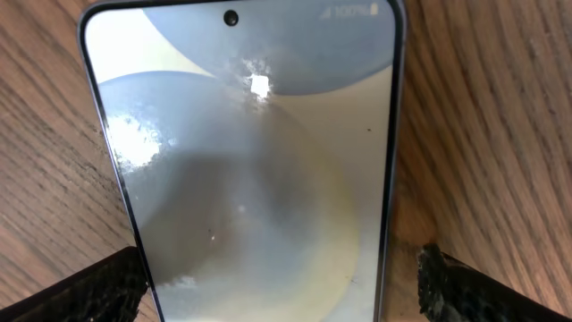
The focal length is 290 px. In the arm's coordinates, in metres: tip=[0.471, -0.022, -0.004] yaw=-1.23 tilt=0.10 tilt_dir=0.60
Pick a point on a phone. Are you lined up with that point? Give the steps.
Phone: pixel (247, 86)
Spot straight below the gripper: (284, 264)
Gap right in the picture ≈ -0.009 m
Gap up in the picture ≈ 0.057 m
Picture right, in the arm's axes = (cos(yaw), sin(yaw)) = (cos(-1.23), sin(-1.23)) = (0.334, -0.942)
Picture up, in the arm's axes = (-sin(yaw), cos(yaw)) = (0.942, 0.334)
Move = gap right · picture right + gap up · picture up = -0.009 · (0.334, -0.942) + 0.057 · (0.942, 0.334) = (0.051, 0.028) m
Goal = tip + move = (0.471, -0.022) + (0.051, 0.028) = (0.522, 0.006) m
Distance to move = √(0.051² + 0.028²) = 0.058 m
Lined up (within 0.02 m)? 0.058 ≥ 0.02, so no
